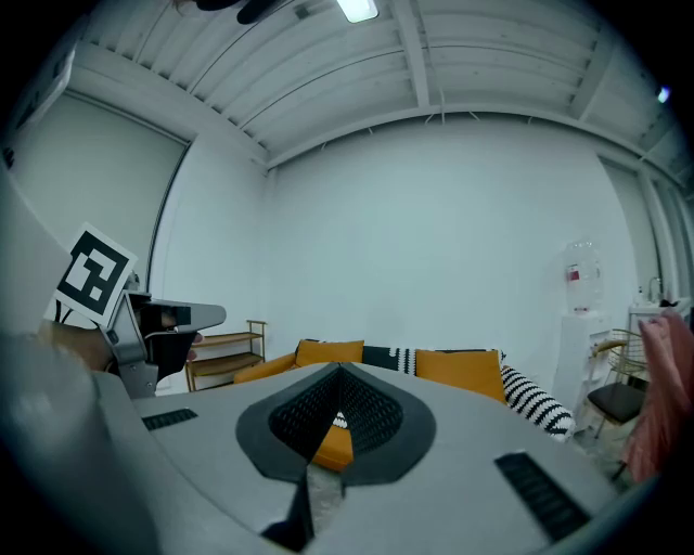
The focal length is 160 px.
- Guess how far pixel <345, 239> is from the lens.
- Approx. 1258 millimeters.
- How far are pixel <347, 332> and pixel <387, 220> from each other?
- Approx. 881 millimeters.
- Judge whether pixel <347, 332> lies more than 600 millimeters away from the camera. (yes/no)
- Yes.
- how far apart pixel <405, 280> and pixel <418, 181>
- Approx. 767 millimeters.
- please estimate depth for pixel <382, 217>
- Approx. 1163 millimeters.
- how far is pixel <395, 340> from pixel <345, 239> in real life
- Approx. 838 millimeters.
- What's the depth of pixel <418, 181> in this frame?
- Approx. 1077 millimeters.
